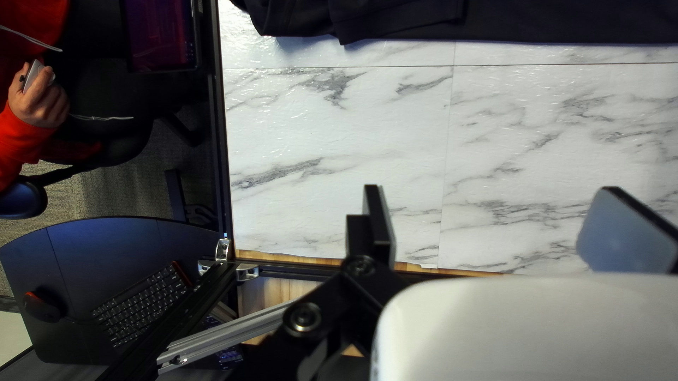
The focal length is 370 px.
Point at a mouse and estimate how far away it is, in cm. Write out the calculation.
Position in the image: (42, 306)
Endpoints: (23, 298), (58, 320)
Span in the image = √((58 - 23)² + (320 - 298)²) = 41 px
True span ≈ 9.8 cm
Depth = focal length · true span / span in the image = 370 · 9.8 / 41 = 88.4 cm
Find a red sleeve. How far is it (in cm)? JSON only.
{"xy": [18, 144], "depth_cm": 71.1}
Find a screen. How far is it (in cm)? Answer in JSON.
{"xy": [158, 42], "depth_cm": 55.2}
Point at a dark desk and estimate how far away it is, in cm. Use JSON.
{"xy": [91, 247], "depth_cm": 86.7}
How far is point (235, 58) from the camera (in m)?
0.505
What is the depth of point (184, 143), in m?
1.486
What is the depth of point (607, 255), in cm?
13.6
